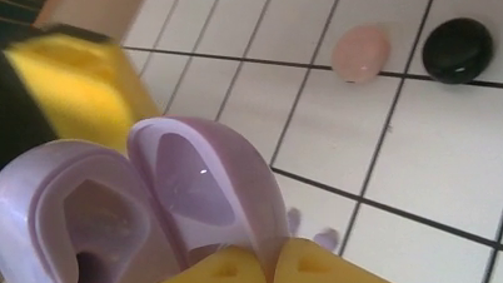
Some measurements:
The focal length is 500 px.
Once the photo is flipped top to bottom, which side of the frame holds the black round case at 457,49, left or right?
right
Was the camera aimed too far left to have the pink round case at 360,51 centred?
yes
Which half of the photo would a careless crop have to discard to lose the black round case at 457,49, right or left?
right
